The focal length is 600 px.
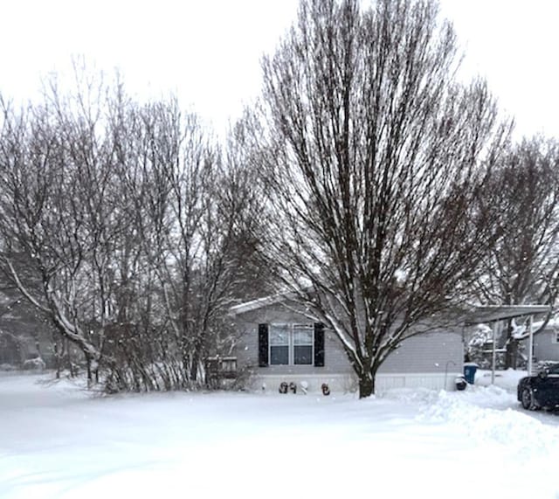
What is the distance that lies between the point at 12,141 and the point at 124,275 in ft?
15.3

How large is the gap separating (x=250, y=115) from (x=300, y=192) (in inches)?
95.2

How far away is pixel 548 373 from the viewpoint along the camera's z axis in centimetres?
1558

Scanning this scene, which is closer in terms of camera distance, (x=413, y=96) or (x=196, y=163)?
(x=413, y=96)

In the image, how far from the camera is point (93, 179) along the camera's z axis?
16969 millimetres

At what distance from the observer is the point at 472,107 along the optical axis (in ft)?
43.8

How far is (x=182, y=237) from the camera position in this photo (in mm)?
17703

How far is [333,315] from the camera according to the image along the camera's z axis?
14.9 meters

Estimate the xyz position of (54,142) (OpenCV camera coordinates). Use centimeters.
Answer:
(-623, -298, 1675)

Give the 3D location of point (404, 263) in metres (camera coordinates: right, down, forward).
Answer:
(2.78, 0.31, 13.43)

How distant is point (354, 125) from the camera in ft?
43.5

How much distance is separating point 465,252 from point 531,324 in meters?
9.40

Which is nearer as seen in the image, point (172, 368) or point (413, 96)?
point (413, 96)

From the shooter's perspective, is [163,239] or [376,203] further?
[163,239]

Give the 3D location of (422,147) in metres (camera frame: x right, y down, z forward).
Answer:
(3.16, -2.26, 13.37)

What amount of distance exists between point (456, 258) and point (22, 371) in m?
29.7

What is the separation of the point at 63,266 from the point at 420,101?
10385 mm

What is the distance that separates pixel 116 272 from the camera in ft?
57.5

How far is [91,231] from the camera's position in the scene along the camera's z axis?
1691 cm

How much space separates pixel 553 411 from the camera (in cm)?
1515

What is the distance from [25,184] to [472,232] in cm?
1135
